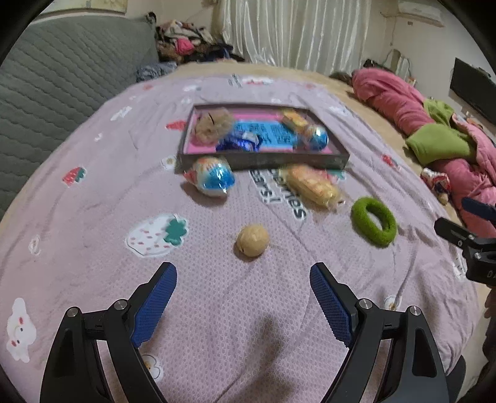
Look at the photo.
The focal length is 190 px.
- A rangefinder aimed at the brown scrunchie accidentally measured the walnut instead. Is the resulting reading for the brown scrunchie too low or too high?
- Too low.
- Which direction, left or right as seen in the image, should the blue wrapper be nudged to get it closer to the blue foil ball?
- Right.
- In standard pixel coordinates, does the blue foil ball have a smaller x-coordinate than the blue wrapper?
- No.
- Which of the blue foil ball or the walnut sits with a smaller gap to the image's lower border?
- The walnut.
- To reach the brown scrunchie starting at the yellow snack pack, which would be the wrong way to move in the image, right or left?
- Right.
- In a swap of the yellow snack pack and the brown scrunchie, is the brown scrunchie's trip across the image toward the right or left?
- Right.
